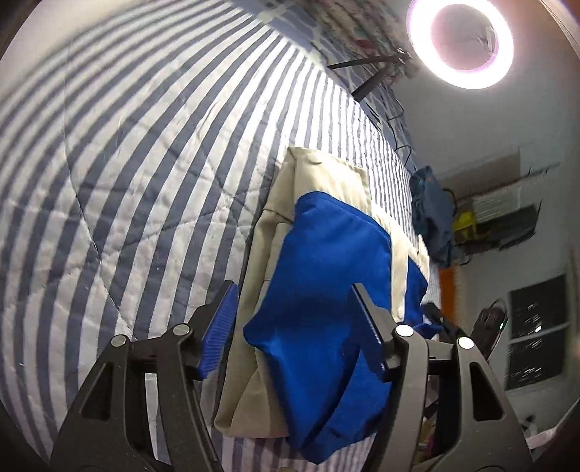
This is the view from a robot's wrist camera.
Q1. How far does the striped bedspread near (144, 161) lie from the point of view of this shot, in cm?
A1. 13.2

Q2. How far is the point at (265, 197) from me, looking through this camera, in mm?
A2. 207

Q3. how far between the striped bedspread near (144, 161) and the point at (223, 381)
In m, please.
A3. 0.169

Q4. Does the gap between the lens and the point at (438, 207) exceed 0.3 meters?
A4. Yes.

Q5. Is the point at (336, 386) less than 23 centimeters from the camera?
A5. Yes.

